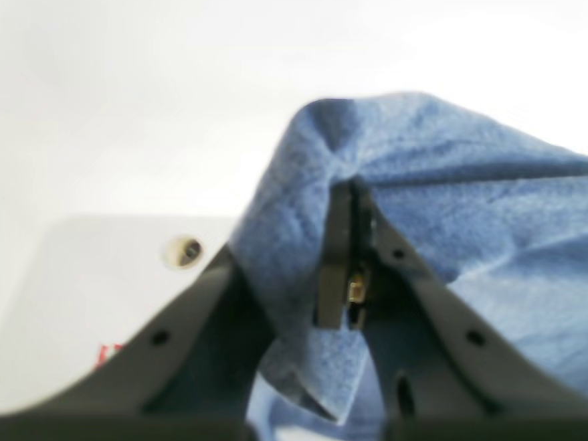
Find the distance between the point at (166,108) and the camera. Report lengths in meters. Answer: The point at (166,108) sits 0.560 m from the camera.
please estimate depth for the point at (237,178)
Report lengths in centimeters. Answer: Seen from the camera, the point at (237,178) lies at a depth of 64.4 cm.
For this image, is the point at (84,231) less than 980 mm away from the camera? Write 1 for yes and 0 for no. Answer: 1
